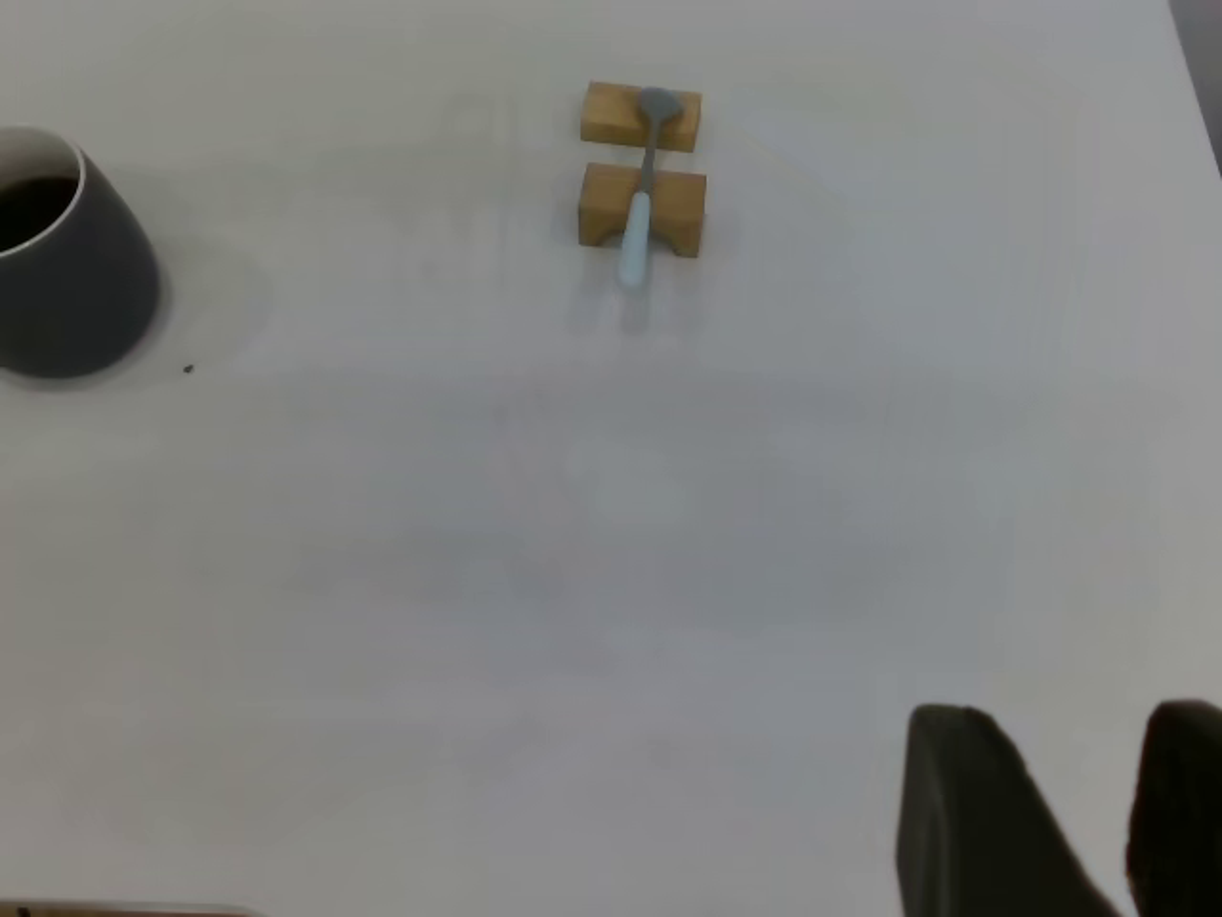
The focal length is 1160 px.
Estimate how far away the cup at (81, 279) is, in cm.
53.9
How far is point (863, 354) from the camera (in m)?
0.56
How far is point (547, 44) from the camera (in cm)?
66.1
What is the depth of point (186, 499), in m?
0.52
